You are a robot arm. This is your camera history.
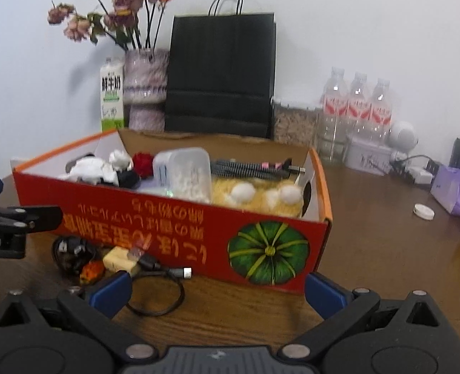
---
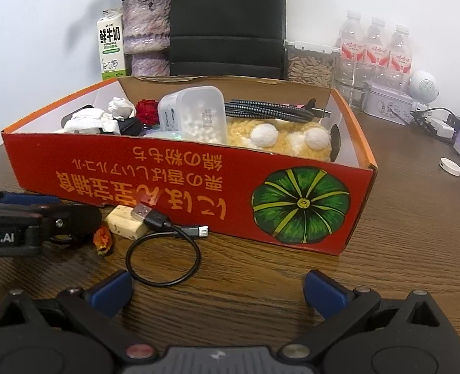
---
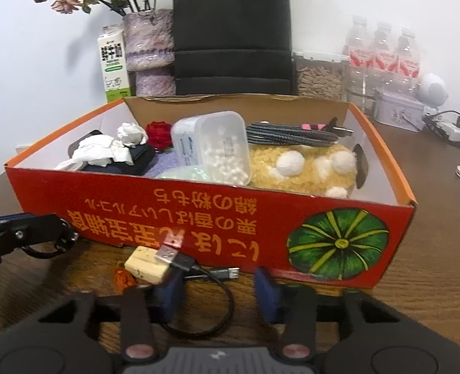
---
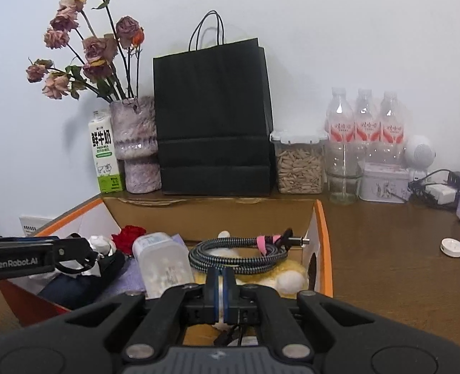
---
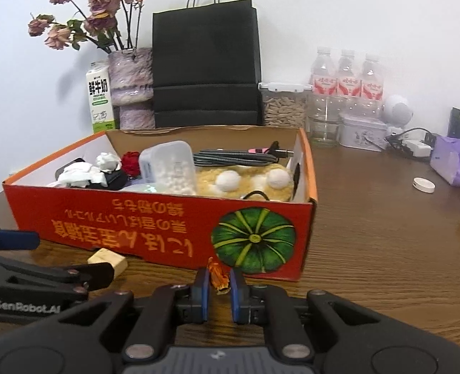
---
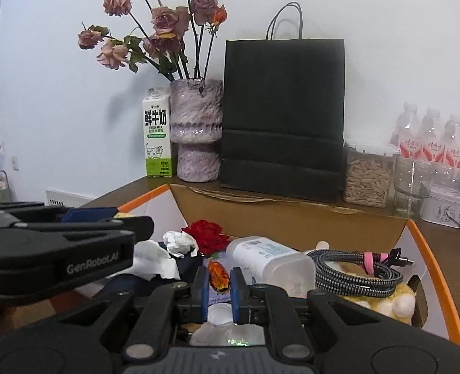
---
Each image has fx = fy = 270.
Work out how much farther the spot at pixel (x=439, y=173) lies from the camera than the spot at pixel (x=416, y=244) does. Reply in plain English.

Compared with the spot at pixel (x=416, y=244), the spot at pixel (x=439, y=173) is farther from the lens by 0.226 m.

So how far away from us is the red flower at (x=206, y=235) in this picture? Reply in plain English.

In camera coordinates, the red flower at (x=206, y=235) has a depth of 0.323 m.

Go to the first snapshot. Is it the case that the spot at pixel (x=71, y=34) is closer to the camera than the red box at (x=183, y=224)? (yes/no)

no

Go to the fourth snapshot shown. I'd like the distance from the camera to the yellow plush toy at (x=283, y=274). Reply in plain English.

The distance from the camera to the yellow plush toy at (x=283, y=274) comes out to 0.209 m.

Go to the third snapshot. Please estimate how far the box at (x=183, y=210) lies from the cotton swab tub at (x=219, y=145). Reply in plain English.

A string stretched from the box at (x=183, y=210) to the cotton swab tub at (x=219, y=145) would measure 0.074 m.

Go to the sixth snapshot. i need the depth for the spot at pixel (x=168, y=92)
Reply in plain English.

The camera is separated from the spot at pixel (x=168, y=92) by 0.640 m.

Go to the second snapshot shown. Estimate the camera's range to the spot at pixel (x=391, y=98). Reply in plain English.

Measured from the camera, the spot at pixel (x=391, y=98) is 0.466 m away.

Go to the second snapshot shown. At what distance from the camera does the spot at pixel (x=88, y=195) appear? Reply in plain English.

The spot at pixel (x=88, y=195) lies at roughly 0.204 m from the camera.

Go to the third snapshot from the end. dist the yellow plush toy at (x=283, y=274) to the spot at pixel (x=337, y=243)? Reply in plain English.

The distance separating the yellow plush toy at (x=283, y=274) and the spot at pixel (x=337, y=243) is roughly 0.182 m.

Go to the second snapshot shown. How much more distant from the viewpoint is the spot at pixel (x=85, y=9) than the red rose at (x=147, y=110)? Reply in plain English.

Along the depth axis, the spot at pixel (x=85, y=9) lies beyond the red rose at (x=147, y=110) by 0.284 m.

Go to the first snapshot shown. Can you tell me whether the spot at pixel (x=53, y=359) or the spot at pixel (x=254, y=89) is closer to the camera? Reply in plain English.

Of the spot at pixel (x=53, y=359) and the spot at pixel (x=254, y=89), the one in front from the camera's view is the spot at pixel (x=53, y=359).

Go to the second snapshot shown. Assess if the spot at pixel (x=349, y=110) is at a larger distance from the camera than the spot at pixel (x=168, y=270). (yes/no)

yes

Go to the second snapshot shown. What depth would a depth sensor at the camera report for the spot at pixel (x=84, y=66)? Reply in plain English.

Measured from the camera, the spot at pixel (x=84, y=66) is 0.752 m away.

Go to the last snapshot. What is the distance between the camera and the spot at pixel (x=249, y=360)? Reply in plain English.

The spot at pixel (x=249, y=360) has a depth from the camera of 0.050 m.

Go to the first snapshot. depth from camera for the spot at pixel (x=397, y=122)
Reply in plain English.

The spot at pixel (x=397, y=122) is at a depth of 0.584 m.

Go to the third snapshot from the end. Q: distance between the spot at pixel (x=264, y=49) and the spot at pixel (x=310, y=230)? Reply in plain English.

In the real scene, the spot at pixel (x=264, y=49) and the spot at pixel (x=310, y=230) are separated by 0.477 m, point to point.

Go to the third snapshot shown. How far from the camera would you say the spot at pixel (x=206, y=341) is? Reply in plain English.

The distance from the camera to the spot at pixel (x=206, y=341) is 0.133 m.

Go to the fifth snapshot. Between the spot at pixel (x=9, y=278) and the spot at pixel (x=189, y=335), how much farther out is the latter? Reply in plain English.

The camera's distance to the spot at pixel (x=189, y=335) is greater than its distance to the spot at pixel (x=9, y=278) by 0.065 m.

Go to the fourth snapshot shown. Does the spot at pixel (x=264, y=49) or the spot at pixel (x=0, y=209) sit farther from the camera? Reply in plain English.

Seen from the camera, of the spot at pixel (x=264, y=49) and the spot at pixel (x=0, y=209) the further one is the spot at pixel (x=0, y=209).

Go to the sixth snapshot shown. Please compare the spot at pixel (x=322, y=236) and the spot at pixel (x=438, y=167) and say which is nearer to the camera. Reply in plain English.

Between the spot at pixel (x=322, y=236) and the spot at pixel (x=438, y=167), the one that comes first in depth is the spot at pixel (x=322, y=236).

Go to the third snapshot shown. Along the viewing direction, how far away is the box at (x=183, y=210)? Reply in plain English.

The photo places the box at (x=183, y=210) at a depth of 0.154 m.

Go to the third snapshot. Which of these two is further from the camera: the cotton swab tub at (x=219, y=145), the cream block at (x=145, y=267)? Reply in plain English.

Of the cotton swab tub at (x=219, y=145) and the cream block at (x=145, y=267), the more remote from the camera is the cotton swab tub.

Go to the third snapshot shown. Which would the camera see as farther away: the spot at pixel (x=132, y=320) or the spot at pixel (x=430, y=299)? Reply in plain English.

Given the spot at pixel (x=132, y=320) and the spot at pixel (x=430, y=299), the farther one from the lens is the spot at pixel (x=430, y=299).

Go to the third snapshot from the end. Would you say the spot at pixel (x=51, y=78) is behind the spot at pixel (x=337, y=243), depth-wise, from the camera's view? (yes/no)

yes

